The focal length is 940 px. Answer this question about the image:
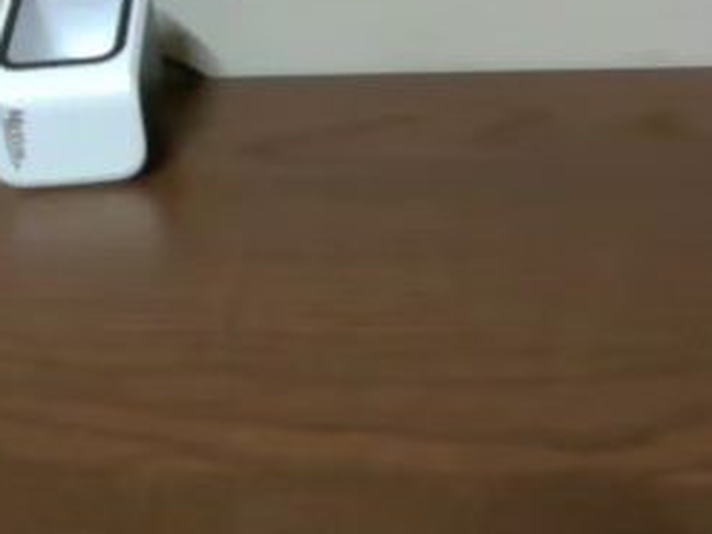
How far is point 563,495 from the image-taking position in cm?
31.8

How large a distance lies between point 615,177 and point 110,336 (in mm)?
263

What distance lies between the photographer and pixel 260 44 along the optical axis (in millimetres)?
602

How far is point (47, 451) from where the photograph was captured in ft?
1.154

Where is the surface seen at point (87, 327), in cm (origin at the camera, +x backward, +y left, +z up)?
(-41.0, 11.6, -2.6)

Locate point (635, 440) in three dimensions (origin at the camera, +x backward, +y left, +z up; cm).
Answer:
(-33.5, -9.9, -6.1)

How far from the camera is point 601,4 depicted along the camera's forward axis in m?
0.561

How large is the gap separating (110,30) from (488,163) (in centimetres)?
21.9

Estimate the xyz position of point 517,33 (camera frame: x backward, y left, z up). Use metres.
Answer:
(-0.578, -0.102, 0.147)

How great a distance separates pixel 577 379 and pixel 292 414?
110 mm

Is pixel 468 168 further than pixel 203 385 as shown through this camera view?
Yes

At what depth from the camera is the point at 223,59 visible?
24.06 inches

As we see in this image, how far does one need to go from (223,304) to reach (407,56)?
0.252 m

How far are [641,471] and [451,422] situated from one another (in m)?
0.069

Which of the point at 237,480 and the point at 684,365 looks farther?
the point at 684,365

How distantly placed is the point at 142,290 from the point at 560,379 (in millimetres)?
191

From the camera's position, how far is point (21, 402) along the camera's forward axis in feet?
1.225

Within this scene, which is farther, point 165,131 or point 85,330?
point 165,131

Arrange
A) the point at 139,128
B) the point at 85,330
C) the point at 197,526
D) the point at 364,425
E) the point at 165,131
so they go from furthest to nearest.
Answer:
the point at 165,131, the point at 139,128, the point at 85,330, the point at 364,425, the point at 197,526

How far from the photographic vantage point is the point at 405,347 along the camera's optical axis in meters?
0.385

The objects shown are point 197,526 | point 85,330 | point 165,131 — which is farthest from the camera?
point 165,131

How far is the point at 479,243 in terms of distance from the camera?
0.442m

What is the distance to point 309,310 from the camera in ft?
1.343
